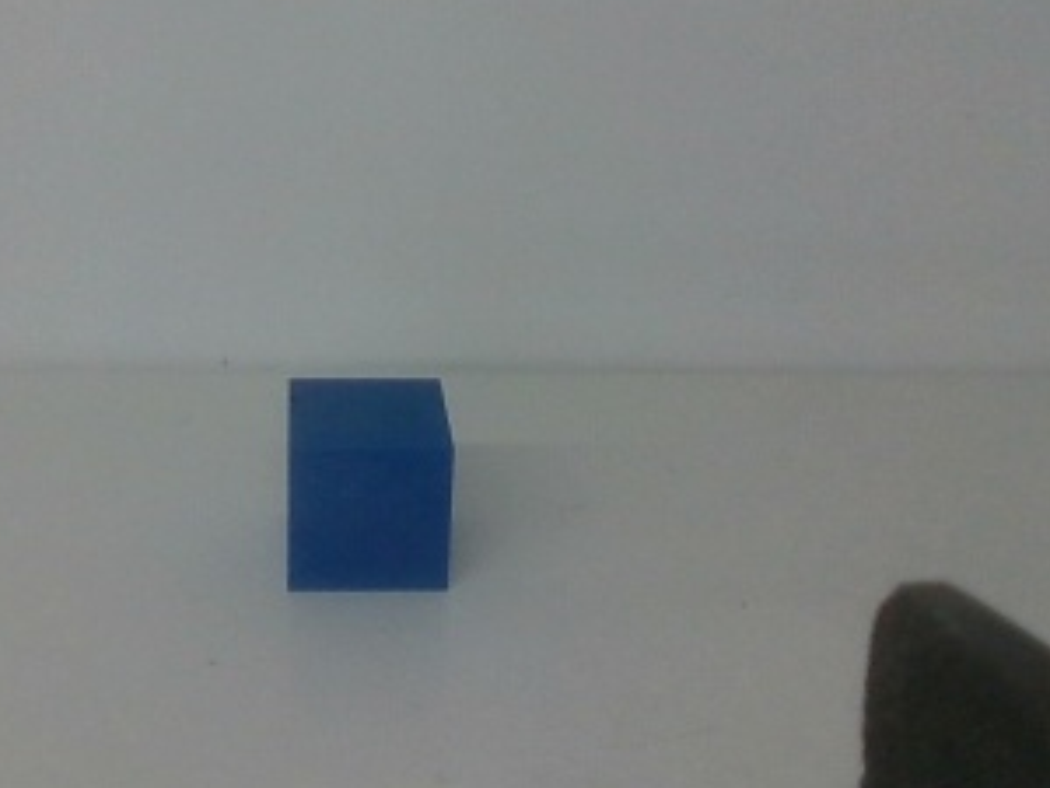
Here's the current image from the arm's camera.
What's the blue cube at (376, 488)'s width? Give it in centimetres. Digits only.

4.9

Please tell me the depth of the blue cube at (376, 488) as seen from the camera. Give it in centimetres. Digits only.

47.9

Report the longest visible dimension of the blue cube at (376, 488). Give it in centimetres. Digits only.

6.9

